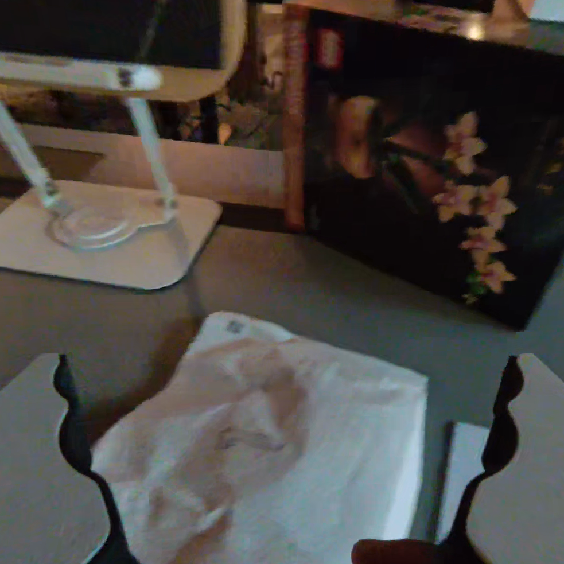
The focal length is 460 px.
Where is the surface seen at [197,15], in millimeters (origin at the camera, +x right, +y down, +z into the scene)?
(-54, -165, 346)

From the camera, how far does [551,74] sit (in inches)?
11.87

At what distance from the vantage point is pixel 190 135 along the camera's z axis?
240.5 centimetres

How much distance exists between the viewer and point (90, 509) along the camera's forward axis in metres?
0.068

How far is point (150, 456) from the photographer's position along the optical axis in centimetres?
24.9

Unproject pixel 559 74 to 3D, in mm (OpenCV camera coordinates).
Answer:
(163, -115, 299)

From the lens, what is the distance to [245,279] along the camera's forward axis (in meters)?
0.440

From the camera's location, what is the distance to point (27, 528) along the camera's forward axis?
0.065 meters

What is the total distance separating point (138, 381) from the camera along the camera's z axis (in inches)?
13.30

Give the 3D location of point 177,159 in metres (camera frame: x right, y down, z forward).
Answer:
(-0.133, -0.144, 0.641)

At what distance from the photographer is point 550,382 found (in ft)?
0.329

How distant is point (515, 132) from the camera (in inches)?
12.82
